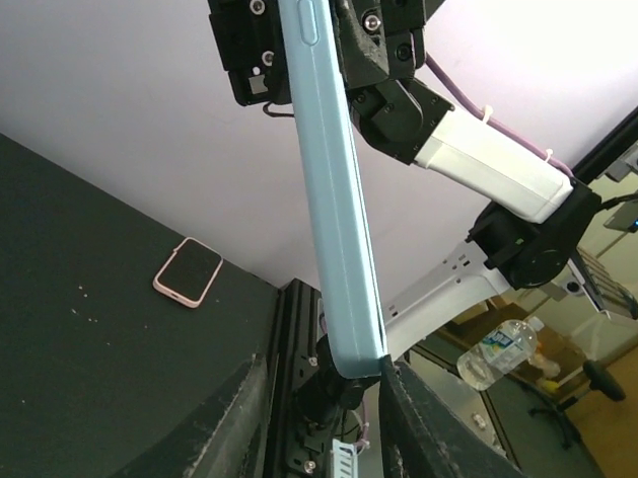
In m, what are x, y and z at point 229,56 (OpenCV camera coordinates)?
(-0.045, -0.092, 0.201)

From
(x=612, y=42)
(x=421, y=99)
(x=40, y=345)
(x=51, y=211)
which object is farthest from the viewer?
(x=612, y=42)

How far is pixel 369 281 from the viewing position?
0.293ft

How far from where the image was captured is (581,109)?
26.40 inches

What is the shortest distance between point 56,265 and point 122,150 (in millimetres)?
281

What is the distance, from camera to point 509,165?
35.5 cm

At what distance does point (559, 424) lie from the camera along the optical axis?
2.89m

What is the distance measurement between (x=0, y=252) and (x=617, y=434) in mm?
3508

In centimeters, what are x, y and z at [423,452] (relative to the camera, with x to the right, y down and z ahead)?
(1.6, 3.3, 6.0)

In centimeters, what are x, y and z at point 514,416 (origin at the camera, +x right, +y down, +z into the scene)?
(130.2, 118.4, 261.0)

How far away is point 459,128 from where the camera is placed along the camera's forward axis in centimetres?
32.3

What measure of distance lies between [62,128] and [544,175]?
744 mm

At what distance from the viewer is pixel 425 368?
2.893 feet

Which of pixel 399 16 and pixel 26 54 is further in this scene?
pixel 26 54

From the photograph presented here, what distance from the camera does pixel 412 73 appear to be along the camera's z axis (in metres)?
0.19

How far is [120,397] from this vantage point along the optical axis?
1.418ft

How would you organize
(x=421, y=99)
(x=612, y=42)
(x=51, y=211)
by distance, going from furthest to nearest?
(x=612, y=42), (x=51, y=211), (x=421, y=99)

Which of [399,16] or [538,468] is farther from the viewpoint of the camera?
[538,468]

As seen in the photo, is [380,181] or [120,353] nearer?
[120,353]

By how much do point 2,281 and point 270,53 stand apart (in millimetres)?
449

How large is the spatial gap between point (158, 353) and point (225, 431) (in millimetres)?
487

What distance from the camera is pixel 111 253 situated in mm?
579

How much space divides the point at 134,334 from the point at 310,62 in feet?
1.63
